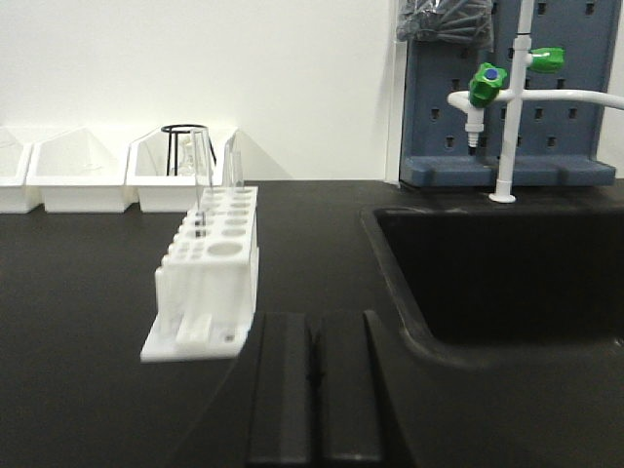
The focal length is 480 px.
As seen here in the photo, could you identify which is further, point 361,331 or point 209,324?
point 209,324

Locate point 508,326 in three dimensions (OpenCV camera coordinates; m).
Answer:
(0.336, 0.184, 0.830)

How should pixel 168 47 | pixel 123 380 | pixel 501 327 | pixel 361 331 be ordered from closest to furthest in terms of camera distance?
1. pixel 361 331
2. pixel 123 380
3. pixel 501 327
4. pixel 168 47

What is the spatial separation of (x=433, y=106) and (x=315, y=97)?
0.234 meters

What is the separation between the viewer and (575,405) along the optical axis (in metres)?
0.385

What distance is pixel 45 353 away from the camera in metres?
0.444

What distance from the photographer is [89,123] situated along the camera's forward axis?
97.7 cm

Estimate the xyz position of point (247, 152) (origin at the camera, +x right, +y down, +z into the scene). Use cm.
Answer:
(-13.3, -13.6, 100.1)

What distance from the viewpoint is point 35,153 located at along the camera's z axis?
0.798 meters

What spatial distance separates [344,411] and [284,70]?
93.2 centimetres

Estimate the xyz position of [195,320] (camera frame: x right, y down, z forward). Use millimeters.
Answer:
(-108, 95, 451)

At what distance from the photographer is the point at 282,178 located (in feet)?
3.361

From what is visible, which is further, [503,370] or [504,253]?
[504,253]

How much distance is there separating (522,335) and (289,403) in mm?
843

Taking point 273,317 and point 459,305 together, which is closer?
point 273,317

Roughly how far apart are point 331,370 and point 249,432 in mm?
24

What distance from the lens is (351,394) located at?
0.090 m

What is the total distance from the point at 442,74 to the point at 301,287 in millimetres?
577

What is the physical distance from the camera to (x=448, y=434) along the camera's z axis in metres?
0.073

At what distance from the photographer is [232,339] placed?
1.478ft

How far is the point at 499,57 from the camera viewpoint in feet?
3.053

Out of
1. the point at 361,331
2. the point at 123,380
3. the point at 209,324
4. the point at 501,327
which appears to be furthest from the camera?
the point at 501,327

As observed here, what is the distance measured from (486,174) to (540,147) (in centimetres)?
16.7
